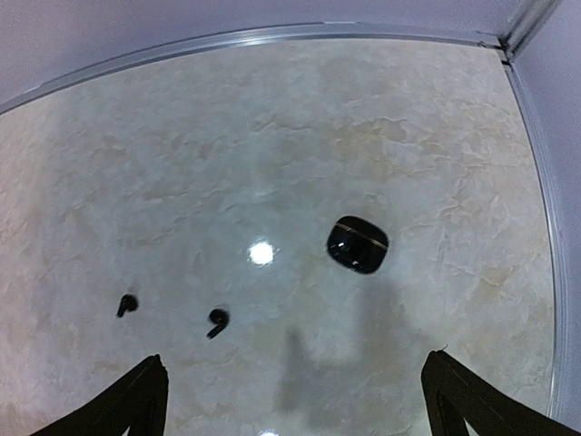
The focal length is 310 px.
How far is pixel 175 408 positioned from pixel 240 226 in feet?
0.67

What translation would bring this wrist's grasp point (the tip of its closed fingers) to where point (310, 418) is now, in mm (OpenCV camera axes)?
(16, 143, 164)

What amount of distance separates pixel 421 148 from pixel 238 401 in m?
0.32

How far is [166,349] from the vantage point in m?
0.28

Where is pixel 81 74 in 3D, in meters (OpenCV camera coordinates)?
(-0.321, -0.216, 0.362)

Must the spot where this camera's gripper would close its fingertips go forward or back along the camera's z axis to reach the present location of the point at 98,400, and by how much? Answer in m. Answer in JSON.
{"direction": "back", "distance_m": 0.032}

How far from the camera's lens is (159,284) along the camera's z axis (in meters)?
0.29

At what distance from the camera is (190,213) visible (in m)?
0.30

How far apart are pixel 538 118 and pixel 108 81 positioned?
23.58 inches

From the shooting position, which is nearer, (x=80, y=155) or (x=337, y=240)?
(x=337, y=240)

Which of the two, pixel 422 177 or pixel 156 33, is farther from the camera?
pixel 156 33

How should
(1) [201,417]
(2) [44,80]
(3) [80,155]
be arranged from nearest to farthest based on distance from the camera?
(1) [201,417], (3) [80,155], (2) [44,80]

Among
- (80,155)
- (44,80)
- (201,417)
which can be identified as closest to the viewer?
(201,417)

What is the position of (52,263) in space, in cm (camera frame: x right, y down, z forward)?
(-29.8, 5.8, 30.2)

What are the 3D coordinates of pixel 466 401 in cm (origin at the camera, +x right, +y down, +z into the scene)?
(4.7, 5.0, 6.4)

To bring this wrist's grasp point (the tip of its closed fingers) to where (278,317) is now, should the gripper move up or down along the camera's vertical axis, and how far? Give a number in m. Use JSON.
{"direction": "down", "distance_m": 0.041}

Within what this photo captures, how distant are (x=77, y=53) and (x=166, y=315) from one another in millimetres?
389

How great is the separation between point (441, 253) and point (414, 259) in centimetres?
3.0

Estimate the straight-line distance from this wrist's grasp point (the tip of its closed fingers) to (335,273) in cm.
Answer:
19.4

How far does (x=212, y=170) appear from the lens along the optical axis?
1.018 ft

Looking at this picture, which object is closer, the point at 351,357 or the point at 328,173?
the point at 351,357

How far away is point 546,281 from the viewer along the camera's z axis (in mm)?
265

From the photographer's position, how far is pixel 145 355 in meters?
0.28

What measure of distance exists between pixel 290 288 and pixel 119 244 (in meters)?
0.19

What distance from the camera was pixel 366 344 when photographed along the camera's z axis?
26.9cm

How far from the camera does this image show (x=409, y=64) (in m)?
0.32

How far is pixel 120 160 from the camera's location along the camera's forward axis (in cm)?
32.1
